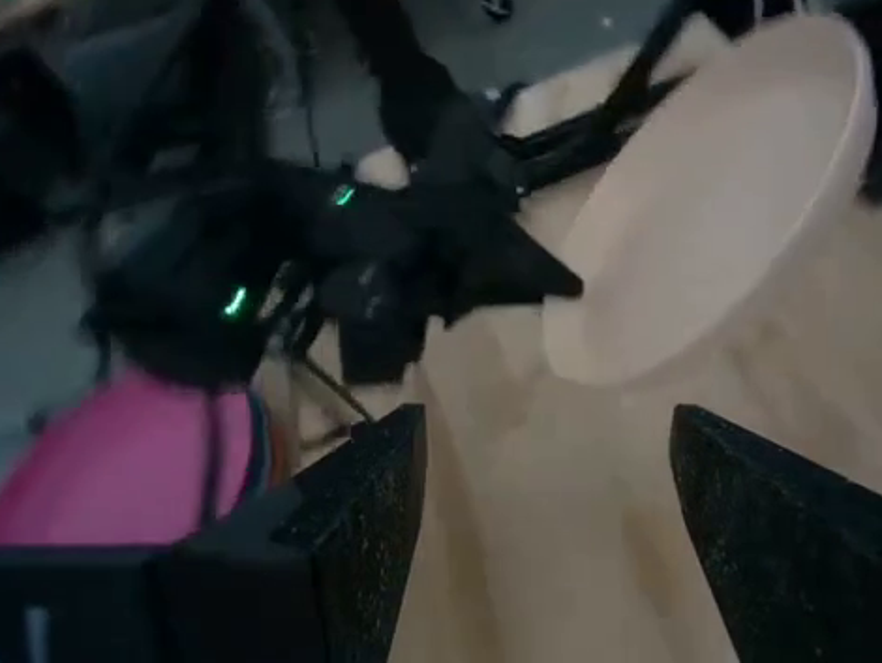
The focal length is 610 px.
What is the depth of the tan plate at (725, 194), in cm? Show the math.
True size ≈ 19.7 cm
Opposite edges: (544, 348), (868, 52)
Apparent size = √((868 − 544)² + (348 − 52)²) = 439 px
Distance from the camera = focal length × true size / apparent size = 610 × 19.7 / 439 = 27.4 cm
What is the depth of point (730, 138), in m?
0.30
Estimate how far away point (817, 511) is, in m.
0.07
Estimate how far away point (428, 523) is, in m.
0.50
